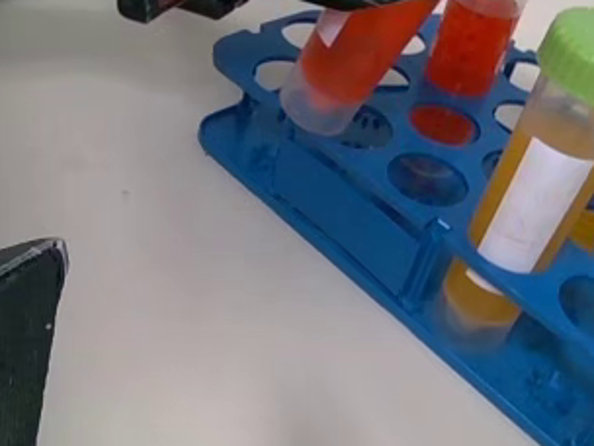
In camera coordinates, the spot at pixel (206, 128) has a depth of three hundred twenty millimetres.
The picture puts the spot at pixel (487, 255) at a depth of two hundred thirty-five millimetres.
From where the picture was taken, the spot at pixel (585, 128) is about one hundred ninety-eight millimetres away.
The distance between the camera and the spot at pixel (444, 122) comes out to two hundred ninety millimetres.
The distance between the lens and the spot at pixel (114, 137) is three hundred thirteen millimetres.
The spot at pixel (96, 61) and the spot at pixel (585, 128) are two hundred twenty-seven millimetres apart.
